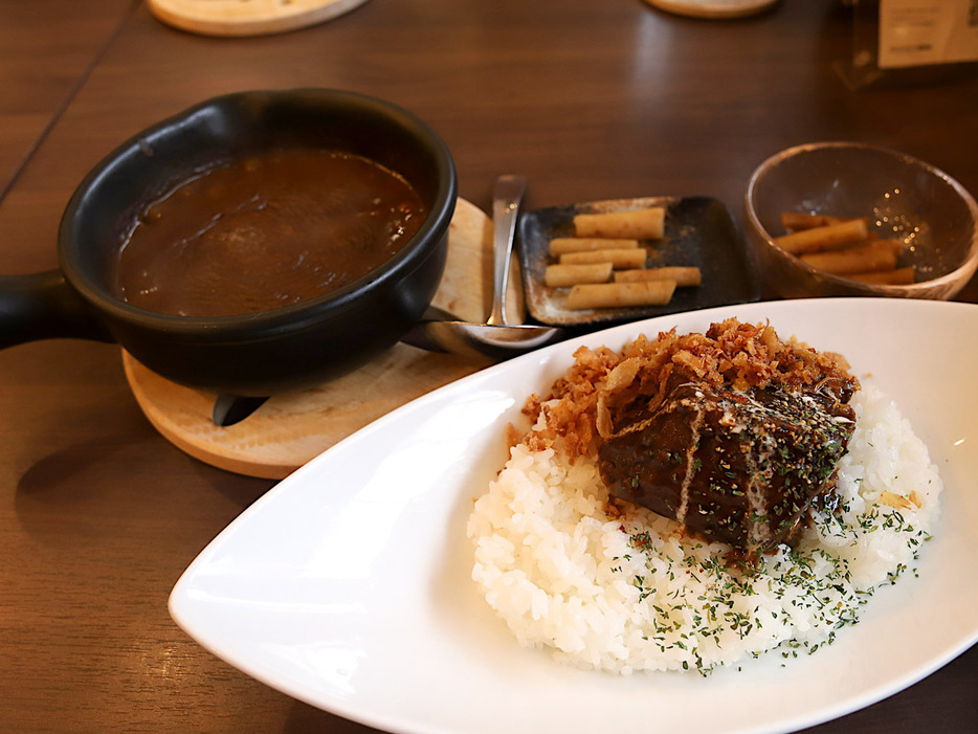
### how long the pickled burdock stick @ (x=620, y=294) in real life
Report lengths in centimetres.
4.7 cm

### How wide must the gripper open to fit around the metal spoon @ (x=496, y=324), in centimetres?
5.6 cm

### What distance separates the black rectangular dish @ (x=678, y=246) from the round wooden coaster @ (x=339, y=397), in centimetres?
17.8 cm

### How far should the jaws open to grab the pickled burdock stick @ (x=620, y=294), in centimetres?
1.0 cm

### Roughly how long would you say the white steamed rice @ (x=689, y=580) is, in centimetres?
16.1 cm

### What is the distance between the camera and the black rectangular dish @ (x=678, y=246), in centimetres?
48.3 cm

